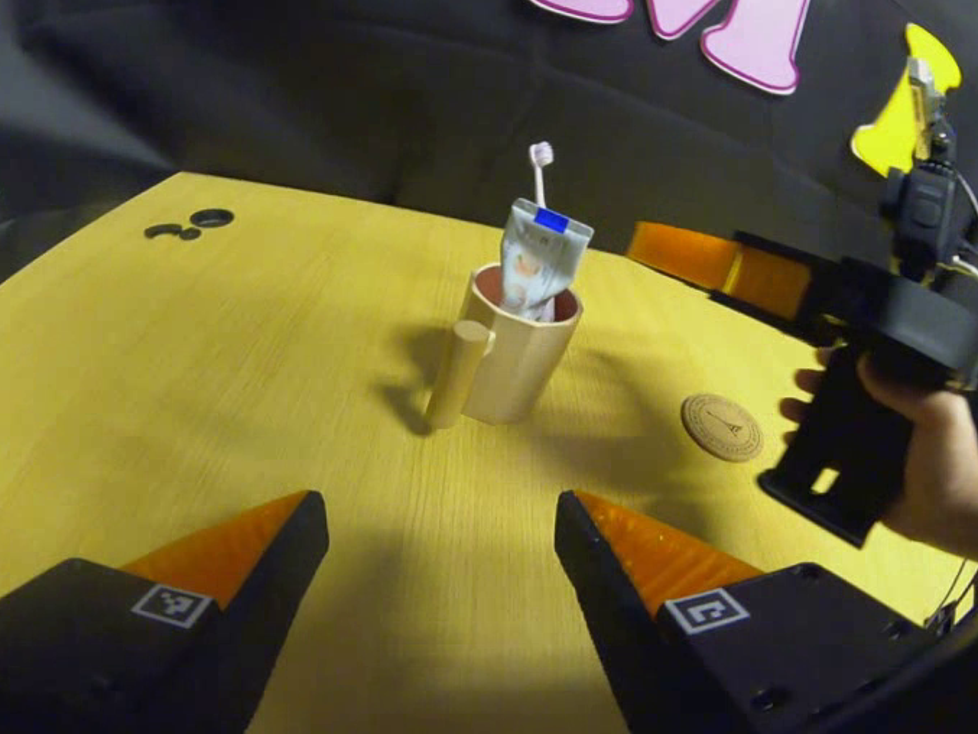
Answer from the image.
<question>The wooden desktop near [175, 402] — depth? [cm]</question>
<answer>26.9 cm</answer>
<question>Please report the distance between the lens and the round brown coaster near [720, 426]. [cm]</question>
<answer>35.1 cm</answer>
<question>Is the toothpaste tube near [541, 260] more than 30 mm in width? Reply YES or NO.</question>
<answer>YES</answer>
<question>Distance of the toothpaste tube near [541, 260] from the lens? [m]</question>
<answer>0.266 m</answer>
